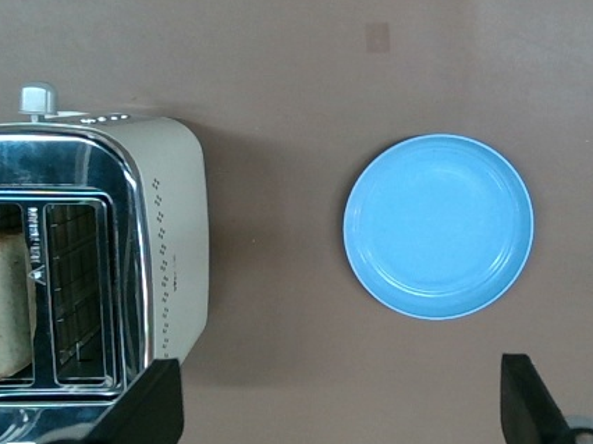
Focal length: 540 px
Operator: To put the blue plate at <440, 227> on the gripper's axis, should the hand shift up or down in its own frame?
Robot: down
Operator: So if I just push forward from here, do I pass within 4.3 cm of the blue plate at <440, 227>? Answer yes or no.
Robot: no
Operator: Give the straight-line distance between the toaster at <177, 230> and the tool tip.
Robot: about 33.7 cm
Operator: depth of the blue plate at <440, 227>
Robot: about 57.8 cm
